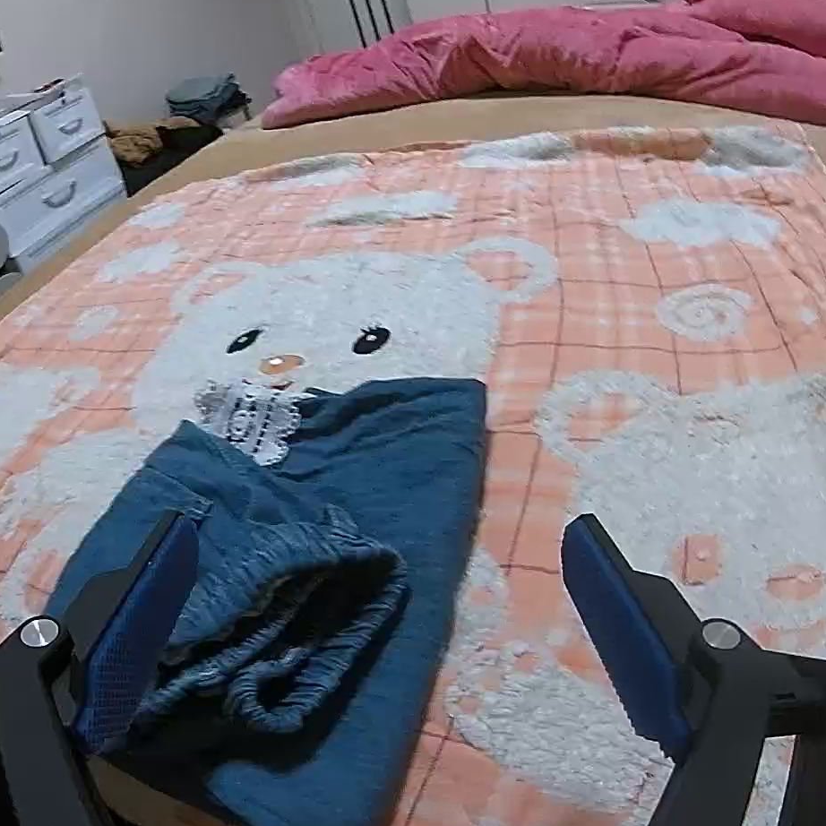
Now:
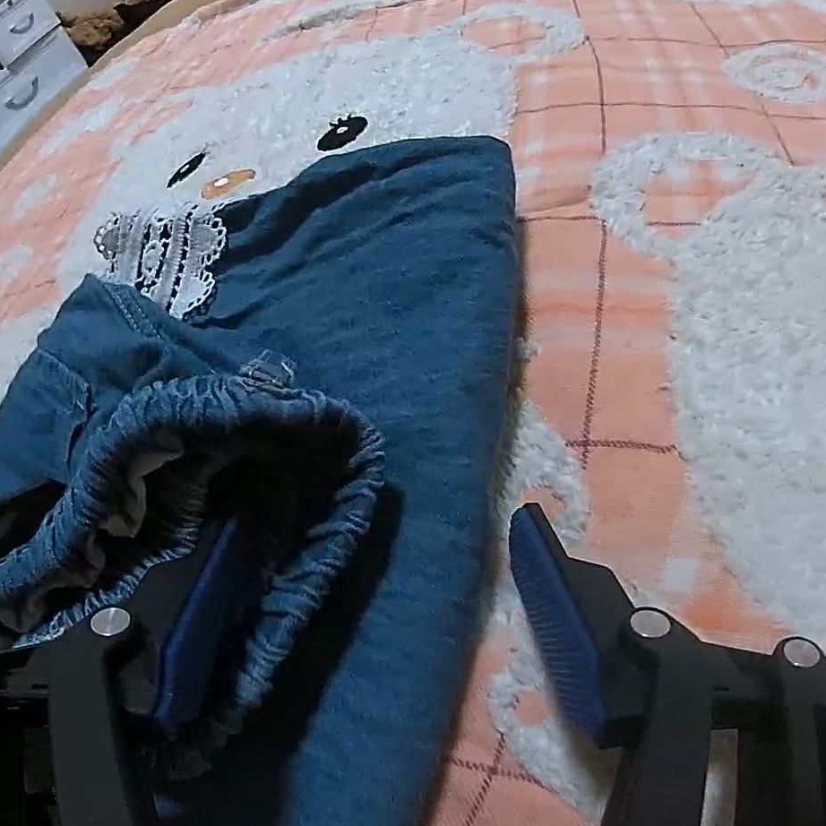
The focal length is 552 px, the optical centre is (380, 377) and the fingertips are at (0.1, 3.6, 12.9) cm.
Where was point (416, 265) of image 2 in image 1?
[423, 461]
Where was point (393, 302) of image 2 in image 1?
[408, 481]
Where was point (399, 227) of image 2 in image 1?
[414, 435]
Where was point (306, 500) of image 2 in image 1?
[355, 593]
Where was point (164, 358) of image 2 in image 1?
[253, 494]
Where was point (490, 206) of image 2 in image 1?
[469, 429]
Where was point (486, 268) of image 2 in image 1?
[463, 467]
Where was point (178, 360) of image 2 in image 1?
[264, 498]
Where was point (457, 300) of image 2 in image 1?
[445, 485]
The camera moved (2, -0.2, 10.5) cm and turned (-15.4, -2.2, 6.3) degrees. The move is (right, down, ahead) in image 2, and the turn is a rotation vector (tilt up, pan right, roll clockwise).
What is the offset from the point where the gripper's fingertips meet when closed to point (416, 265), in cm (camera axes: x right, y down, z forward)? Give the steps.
Match in image 1: (423, 461)
Lens distortion: too large to triangulate
Depth by eye ~ 14.3 cm
Right of the camera = (x - centre x) * depth / focal length = (416 - 380) * 14.3 / 552 = 0.9 cm
Down from the camera = (y - centre y) * depth / focal length = (265 - 377) * 14.3 / 552 = -2.9 cm
From the fingertips = (right, down, depth) - fingertips = (0.9, -2.9, 14.3) - (0.1, 3.6, 12.9) = (0.8, -6.5, 1.4) cm
If I closed now, would that point be between the fingertips? no
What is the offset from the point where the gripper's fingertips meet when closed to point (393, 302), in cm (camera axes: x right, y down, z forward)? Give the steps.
Match in image 1: (408, 481)
Lens distortion: small
Corrected for the turn = (408, 481) rotated by (15.4, 2.2, -6.3) degrees = (432, 327)
Parallax in x = 432 - 393 = 39 px
Pixels from centre = 432 - 380 = 52 px
Depth = (focal length * move right - pixels from centre * move ahead) / parallax = (552 * 2 - 52 * 10.5) / 39 = (1104 - 546) / 39 = 558 / 39 = 14.3 cm
Right of the camera = (x - centre x) * depth / focal length = (393 - 380) * 14.3 / 552 = 0.3 cm
Down from the camera = (y - centre y) * depth / focal length = (302 - 377) * 14.3 / 552 = -1.9 cm
From the fingertips = (right, down, depth) - fingertips = (0.3, -1.9, 14.3) - (0.1, 3.6, 12.9) = (0.2, -5.5, 1.4) cm
If I closed now, would that point be between the fingertips? no
